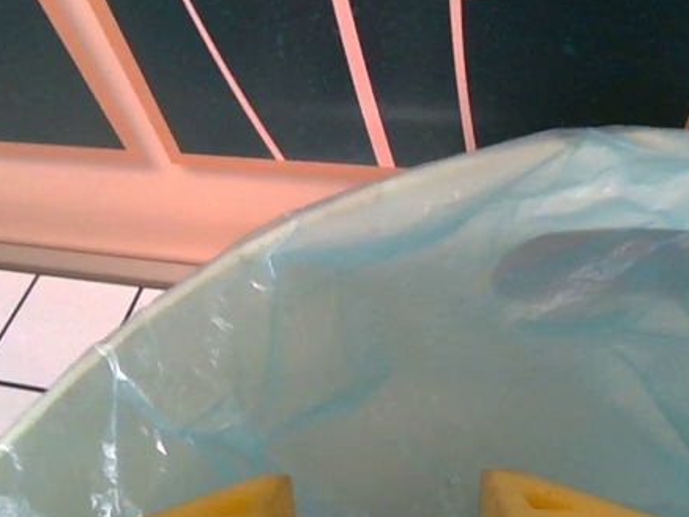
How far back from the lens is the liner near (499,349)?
16.6 cm from the camera.

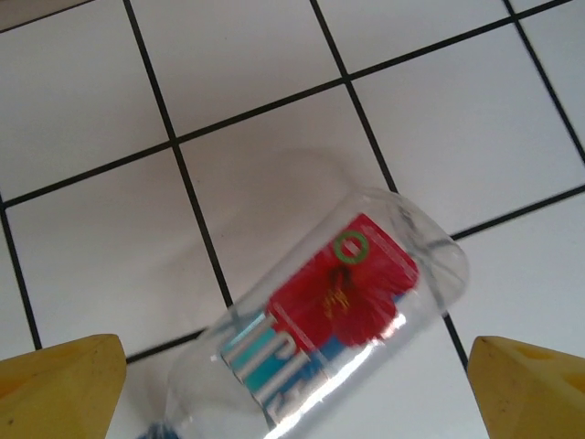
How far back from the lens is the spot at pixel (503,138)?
19.0 cm from the camera.

